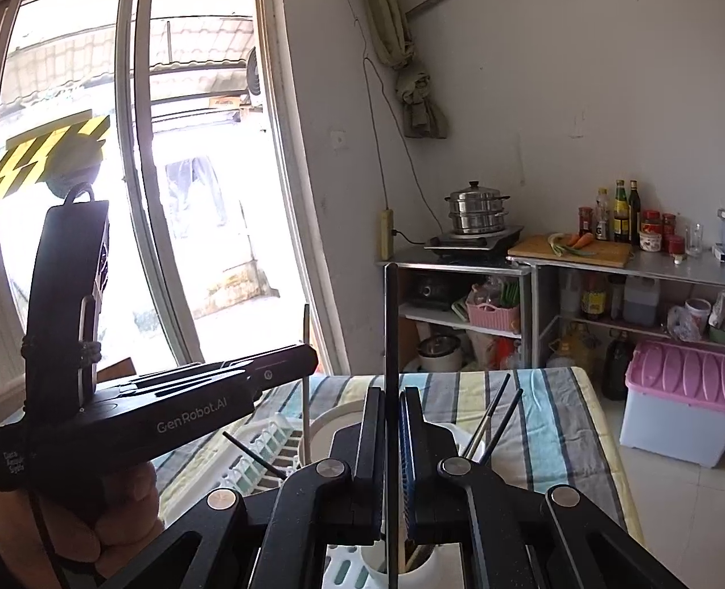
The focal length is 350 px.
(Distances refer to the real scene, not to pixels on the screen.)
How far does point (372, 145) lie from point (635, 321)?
1.41m

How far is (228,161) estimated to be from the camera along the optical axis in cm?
293.5

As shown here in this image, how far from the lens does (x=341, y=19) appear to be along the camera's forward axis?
51.17 inches

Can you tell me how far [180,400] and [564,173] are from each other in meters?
1.65

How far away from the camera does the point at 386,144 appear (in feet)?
5.21

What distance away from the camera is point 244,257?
10.815 feet

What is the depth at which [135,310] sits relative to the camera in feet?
3.71

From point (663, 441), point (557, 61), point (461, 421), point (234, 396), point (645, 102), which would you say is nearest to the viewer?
point (234, 396)

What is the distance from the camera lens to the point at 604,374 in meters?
1.31

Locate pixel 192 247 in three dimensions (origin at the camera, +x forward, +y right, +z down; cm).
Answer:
(276.9, -147.3, -41.7)

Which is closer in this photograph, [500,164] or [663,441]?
[663,441]

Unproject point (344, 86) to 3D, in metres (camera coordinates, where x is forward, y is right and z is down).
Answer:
(1.400, -0.099, -0.948)

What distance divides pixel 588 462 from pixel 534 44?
1691 mm

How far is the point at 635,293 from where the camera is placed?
3.575ft

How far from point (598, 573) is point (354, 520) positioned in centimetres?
5.3

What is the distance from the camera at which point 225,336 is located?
2912 millimetres

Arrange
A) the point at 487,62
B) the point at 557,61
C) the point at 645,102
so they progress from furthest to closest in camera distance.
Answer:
the point at 487,62 → the point at 557,61 → the point at 645,102

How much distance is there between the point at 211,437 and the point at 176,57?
9.460 ft

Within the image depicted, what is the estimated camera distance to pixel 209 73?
8.020 ft

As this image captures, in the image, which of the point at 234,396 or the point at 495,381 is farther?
the point at 495,381

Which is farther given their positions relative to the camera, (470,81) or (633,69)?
(470,81)

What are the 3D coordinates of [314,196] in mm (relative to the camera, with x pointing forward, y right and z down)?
(1415, -203, -407)

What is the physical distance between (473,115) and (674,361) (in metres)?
1.45
